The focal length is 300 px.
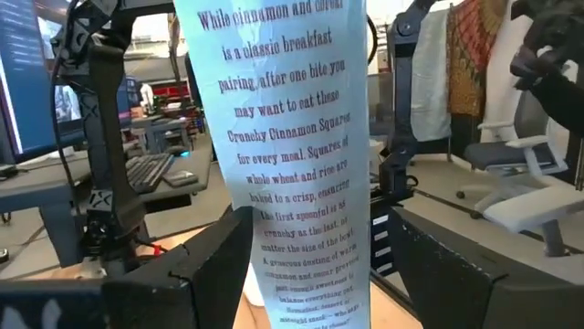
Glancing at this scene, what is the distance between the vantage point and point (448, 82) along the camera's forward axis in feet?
10.15

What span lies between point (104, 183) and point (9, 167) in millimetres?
722

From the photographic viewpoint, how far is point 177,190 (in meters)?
0.82

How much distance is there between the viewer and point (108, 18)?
388 millimetres

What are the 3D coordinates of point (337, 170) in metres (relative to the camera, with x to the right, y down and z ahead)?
(0.015, 0.001, 0.105)

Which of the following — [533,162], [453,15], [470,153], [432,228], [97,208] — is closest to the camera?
[432,228]

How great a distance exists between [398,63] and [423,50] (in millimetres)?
2887

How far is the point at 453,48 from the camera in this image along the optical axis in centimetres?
294.5

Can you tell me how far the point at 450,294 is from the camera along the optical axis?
71 millimetres

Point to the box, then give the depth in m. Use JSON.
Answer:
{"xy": [306, 273], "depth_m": 0.123}

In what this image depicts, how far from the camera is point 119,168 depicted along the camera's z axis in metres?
0.48

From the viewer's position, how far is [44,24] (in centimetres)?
70.5

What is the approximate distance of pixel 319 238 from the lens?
0.380 feet

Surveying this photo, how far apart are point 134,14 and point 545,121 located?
2408 mm

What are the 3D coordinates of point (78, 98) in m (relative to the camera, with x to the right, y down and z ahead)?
(-0.316, -0.101, 0.429)

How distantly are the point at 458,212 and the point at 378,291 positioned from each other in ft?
6.93

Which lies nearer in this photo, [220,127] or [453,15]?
[220,127]

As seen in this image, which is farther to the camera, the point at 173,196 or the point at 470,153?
the point at 470,153
